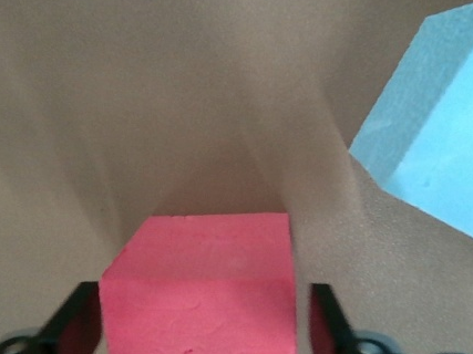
1. In the photo, is the light blue block located at <470, 135> right or left of the pink block located at <197, 293>?
Right
2. The light blue block located at <470, 135> doesn't move. Which direction in the frame, up or down, does the pink block located at <197, 293> have to travel to reach it?
Up
